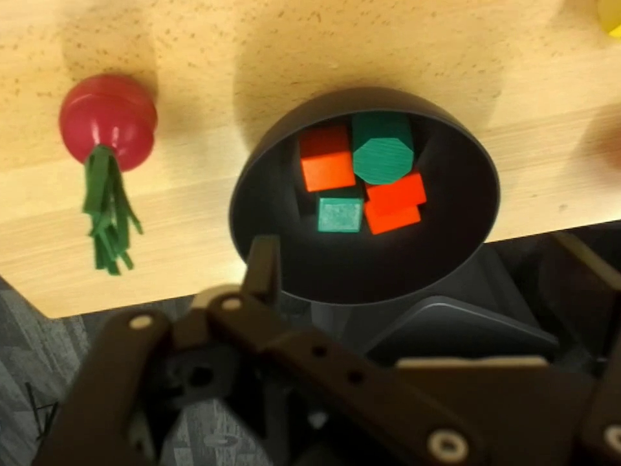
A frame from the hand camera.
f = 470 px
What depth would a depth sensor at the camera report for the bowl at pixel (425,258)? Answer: Around 13.8 inches.
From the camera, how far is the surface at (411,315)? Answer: About 50.1 inches from the camera.
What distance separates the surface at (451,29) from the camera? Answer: Its depth is about 11.0 inches.
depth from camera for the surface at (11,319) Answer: 76.8 inches, roughly.
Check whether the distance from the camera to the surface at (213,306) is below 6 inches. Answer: Yep.
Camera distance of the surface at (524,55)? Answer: Maybe 11.5 inches.
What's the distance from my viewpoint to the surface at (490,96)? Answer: 12.3 inches.
